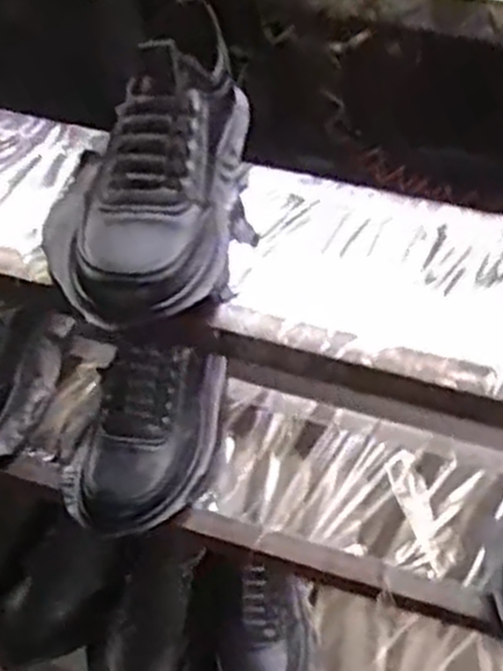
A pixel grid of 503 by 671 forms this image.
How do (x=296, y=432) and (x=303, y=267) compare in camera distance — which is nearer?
(x=303, y=267)

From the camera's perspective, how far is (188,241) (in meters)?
0.635

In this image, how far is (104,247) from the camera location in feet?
2.083

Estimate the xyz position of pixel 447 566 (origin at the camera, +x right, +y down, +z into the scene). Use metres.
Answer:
(0.187, 0.218, 0.826)

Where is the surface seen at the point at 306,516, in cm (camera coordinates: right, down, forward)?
(5.5, 18.1, 88.2)

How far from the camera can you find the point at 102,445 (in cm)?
86.3

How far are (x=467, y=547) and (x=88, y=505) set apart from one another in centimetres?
36.9

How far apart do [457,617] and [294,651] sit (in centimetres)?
30.0

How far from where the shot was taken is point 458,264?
2.317 ft

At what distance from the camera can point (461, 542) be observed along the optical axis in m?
0.846

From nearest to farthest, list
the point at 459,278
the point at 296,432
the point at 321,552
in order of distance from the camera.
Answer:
the point at 459,278 → the point at 321,552 → the point at 296,432

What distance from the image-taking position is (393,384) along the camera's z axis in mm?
619

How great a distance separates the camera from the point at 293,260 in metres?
0.715

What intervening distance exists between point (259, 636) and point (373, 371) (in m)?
0.509

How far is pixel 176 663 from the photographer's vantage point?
1.000 m

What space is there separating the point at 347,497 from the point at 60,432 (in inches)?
12.21

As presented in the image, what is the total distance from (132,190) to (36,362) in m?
0.379

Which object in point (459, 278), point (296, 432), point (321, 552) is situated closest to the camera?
point (459, 278)

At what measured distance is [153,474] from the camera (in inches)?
32.90

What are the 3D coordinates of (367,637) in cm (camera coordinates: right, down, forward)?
(15.9, 40.9, 116.7)

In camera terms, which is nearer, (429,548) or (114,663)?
(429,548)

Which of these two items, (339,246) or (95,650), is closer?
(339,246)

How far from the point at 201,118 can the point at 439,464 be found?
1.436ft
